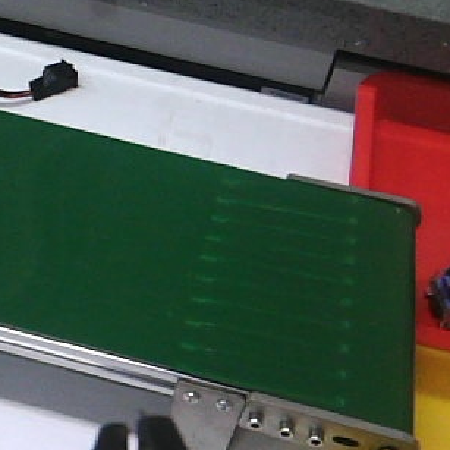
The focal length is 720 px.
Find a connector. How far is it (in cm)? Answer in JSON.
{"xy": [57, 76], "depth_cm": 56.2}
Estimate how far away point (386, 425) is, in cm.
33.0
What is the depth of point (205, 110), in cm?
56.9
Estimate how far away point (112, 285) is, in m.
0.367
